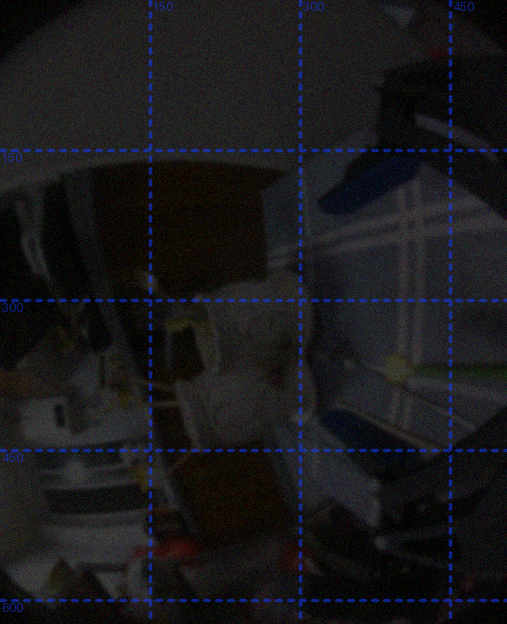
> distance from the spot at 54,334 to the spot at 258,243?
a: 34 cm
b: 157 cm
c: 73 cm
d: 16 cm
b: 157 cm
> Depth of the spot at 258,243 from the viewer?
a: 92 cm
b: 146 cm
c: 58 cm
c: 58 cm
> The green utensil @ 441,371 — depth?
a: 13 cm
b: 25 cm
a: 13 cm
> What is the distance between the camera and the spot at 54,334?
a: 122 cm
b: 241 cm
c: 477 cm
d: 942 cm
a: 122 cm
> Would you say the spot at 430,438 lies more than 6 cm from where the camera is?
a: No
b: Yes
b: Yes
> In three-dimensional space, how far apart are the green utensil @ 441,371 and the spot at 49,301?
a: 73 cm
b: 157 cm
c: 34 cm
b: 157 cm
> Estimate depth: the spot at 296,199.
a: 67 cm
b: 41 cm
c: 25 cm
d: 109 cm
c: 25 cm
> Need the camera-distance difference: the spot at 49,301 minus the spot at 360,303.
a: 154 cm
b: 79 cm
b: 79 cm
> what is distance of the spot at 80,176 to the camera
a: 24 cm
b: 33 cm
a: 24 cm
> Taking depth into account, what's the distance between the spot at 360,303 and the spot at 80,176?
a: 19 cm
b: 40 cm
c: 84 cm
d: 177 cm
b: 40 cm
